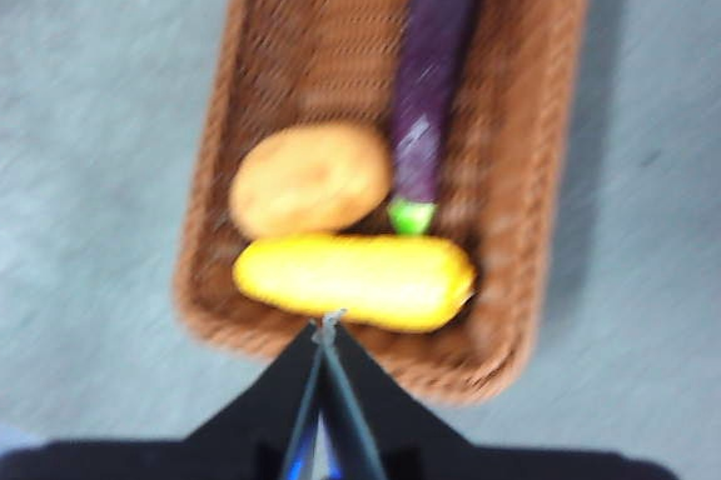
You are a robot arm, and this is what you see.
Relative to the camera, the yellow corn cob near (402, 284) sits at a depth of 0.290 m.
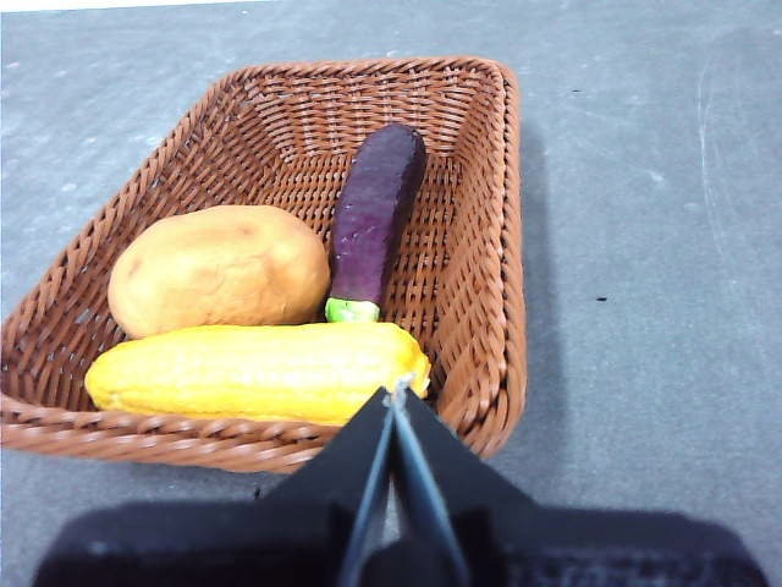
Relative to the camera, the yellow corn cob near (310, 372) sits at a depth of 0.199 m.
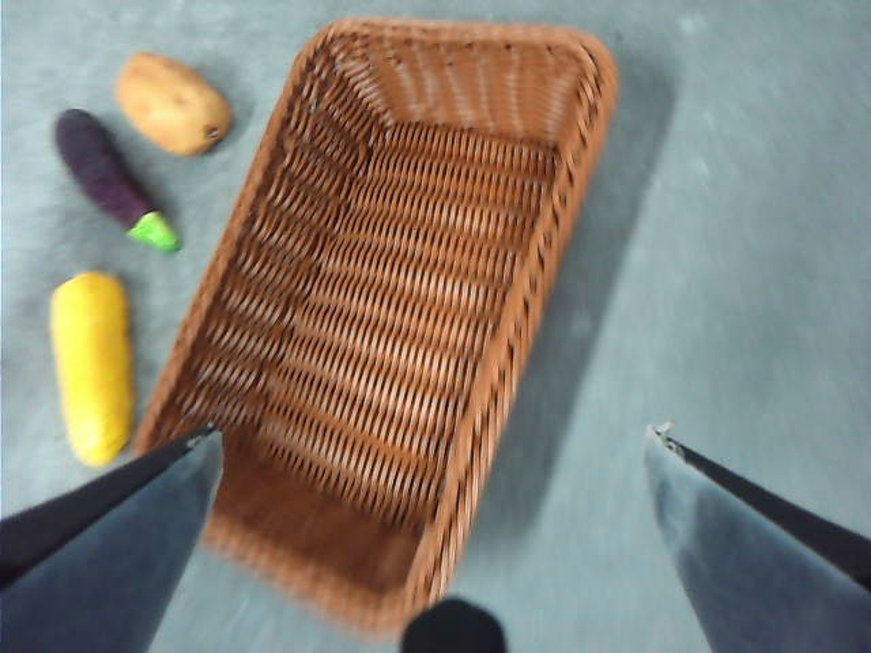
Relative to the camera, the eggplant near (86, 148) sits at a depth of 0.460 m.
